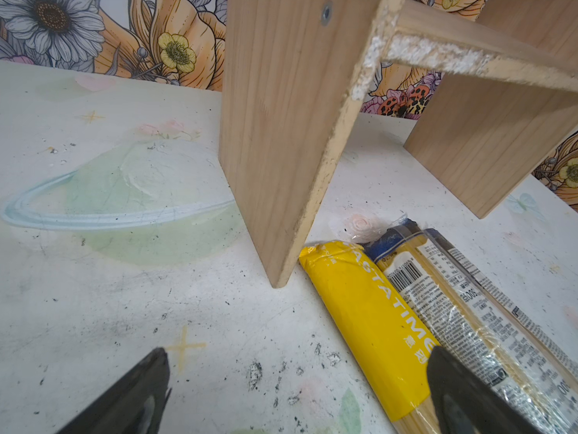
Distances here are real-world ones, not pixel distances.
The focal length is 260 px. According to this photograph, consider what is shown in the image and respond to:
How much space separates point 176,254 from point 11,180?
17.8 cm

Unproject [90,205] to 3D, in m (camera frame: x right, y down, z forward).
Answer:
(-0.199, -0.011, 0.273)

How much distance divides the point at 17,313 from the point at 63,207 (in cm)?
10.1

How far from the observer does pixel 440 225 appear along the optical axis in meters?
0.40

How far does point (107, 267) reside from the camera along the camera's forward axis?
23.7 centimetres

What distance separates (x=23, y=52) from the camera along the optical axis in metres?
0.42

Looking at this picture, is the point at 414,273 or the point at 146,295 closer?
the point at 146,295

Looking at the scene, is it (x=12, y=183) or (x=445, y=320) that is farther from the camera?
(x=12, y=183)

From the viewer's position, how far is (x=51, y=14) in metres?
0.40

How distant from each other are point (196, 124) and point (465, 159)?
447mm

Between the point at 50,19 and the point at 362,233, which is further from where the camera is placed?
the point at 50,19

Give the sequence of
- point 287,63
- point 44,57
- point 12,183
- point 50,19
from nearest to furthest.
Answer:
point 287,63 → point 12,183 → point 50,19 → point 44,57

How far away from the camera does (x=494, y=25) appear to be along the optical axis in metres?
0.37

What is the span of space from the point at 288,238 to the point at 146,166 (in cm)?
21.7

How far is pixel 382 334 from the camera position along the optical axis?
0.730 ft

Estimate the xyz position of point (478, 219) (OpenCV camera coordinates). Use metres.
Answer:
(0.321, 0.004, 0.431)

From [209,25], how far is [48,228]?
0.38 m

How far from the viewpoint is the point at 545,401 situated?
7.96 inches

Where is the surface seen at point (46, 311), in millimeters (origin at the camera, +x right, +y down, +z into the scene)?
(-181, 66, 205)

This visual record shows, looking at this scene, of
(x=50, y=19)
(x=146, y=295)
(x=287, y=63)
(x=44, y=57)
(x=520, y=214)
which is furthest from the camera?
(x=520, y=214)

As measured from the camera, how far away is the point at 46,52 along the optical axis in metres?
0.43

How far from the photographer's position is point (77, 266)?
0.23m

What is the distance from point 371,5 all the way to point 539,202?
65.3cm
